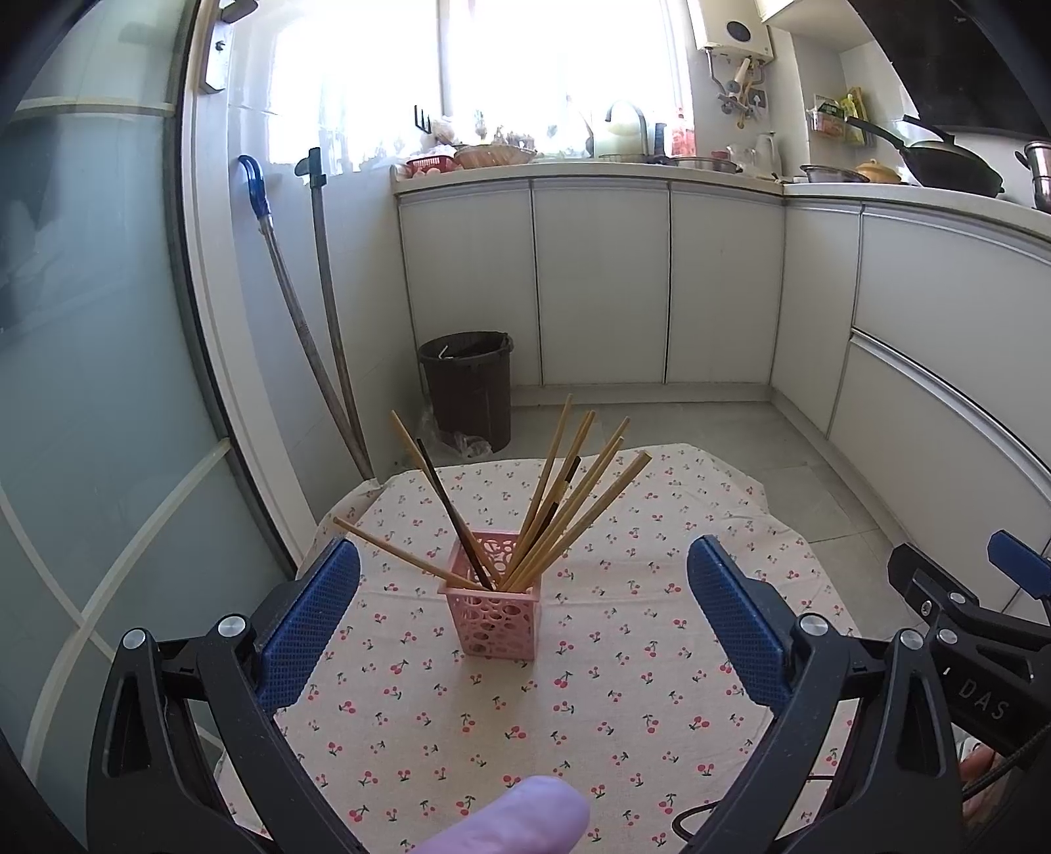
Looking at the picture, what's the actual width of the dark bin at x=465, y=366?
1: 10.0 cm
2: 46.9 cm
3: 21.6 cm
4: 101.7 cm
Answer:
3
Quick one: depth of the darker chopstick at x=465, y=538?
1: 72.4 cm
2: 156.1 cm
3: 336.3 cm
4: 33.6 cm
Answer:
4
